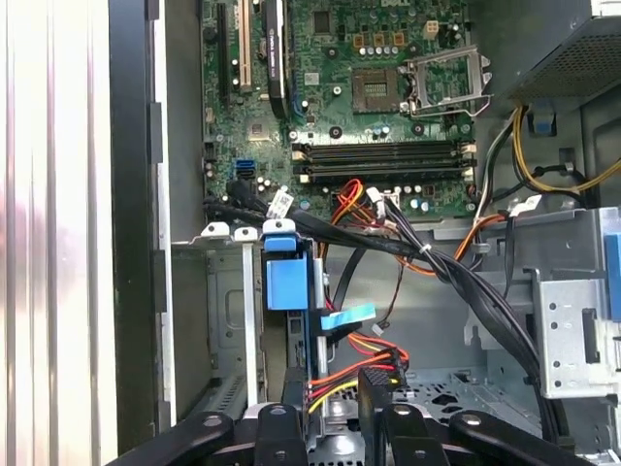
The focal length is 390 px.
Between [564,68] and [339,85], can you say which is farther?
[339,85]

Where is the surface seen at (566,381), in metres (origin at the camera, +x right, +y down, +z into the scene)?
(0.133, 0.074, 0.196)

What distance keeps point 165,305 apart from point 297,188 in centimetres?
18.2

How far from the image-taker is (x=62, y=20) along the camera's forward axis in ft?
1.229

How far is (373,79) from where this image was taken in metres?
0.349

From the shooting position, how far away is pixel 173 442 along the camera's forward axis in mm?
95

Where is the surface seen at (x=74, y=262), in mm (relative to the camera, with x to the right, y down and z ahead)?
(-224, 24, 365)

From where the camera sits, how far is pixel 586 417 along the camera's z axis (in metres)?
0.213

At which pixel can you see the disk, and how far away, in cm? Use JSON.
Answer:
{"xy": [285, 282], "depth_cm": 20.4}

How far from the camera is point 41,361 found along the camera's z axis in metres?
0.361

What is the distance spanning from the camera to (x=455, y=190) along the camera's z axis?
346mm

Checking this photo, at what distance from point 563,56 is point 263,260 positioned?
236 mm

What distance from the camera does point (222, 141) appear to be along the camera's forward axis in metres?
0.347

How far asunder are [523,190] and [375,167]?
14.1 centimetres

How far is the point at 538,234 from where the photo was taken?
25.2 cm

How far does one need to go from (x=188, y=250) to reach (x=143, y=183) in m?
0.118

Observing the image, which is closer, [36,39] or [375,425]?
[375,425]

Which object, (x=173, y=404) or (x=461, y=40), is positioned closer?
(x=173, y=404)
